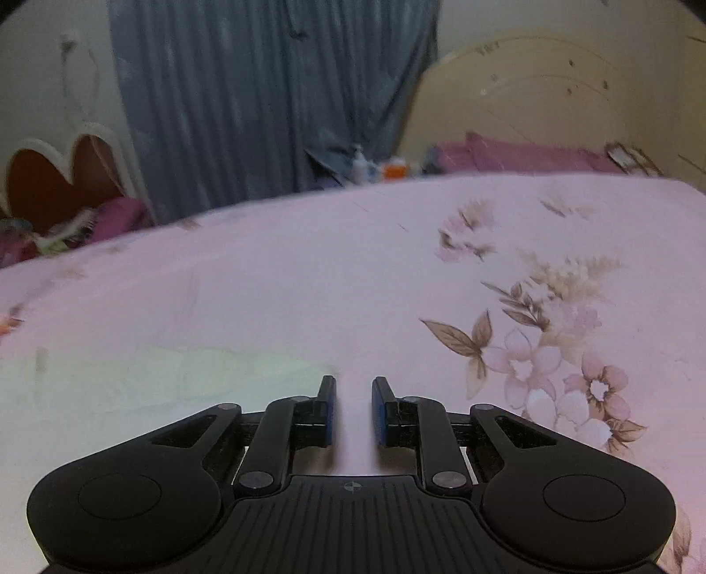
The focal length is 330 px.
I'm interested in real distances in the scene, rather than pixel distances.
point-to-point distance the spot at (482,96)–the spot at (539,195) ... 1176 mm
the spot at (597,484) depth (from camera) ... 46 mm
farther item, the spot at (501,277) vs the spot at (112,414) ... The spot at (501,277)
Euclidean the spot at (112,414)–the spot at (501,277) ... 296 mm
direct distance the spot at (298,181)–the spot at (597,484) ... 1433 mm
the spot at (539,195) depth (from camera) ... 327 mm
